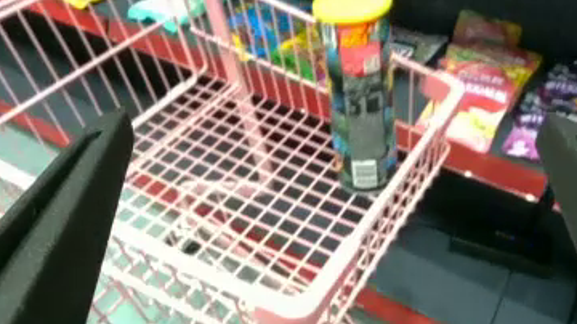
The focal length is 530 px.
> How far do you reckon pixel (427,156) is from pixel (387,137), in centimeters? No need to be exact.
4 cm
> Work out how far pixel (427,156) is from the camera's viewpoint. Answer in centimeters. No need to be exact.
49 cm
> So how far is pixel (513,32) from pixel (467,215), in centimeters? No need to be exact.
38 cm
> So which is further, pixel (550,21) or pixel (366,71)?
pixel (550,21)
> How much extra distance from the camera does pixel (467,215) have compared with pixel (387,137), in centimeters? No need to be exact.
55 cm
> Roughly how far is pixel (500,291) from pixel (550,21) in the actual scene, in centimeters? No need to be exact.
50 cm
